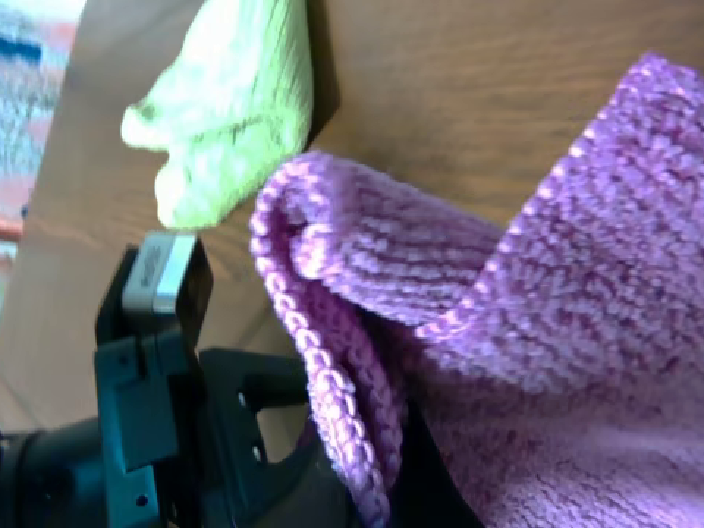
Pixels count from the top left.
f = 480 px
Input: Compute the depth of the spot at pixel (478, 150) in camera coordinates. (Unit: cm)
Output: 20.6 cm.
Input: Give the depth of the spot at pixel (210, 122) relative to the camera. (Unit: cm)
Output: 29.9 cm.
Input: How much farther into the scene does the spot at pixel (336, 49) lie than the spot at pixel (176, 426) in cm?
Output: 13.5 cm.
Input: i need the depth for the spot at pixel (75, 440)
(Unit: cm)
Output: 16.4 cm.
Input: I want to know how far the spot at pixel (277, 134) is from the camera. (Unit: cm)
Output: 27.9 cm.
